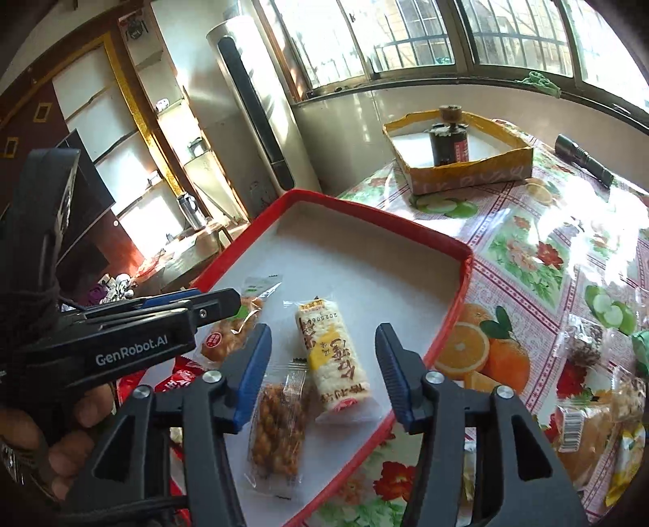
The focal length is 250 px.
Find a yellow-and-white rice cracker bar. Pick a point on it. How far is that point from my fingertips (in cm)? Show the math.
Where the fingertips would meet: at (323, 336), depth ~ 12.9 cm
Yellow-and-white rice cracker bar: at (333, 357), depth ~ 15.3 cm
Ahead = object depth - fingertip depth = 15.3 - 12.9 = 2.4 cm
Right of the fingertips ~ 0.6 cm
Down from the fingertips ~ 2.1 cm
Straight-line distance = sqrt(ahead**2 + right**2 + down**2) = sqrt(2.4**2 + 0.6**2 + 2.1**2) = 3.2 cm
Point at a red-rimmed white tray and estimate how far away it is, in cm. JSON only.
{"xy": [454, 312], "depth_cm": 13.9}
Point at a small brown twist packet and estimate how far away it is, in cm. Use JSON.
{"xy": [280, 422], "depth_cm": 13.7}
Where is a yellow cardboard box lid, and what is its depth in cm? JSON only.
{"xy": [469, 166], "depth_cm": 23.0}
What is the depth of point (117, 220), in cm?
137.4
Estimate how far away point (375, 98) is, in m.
1.22
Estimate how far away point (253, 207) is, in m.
2.08
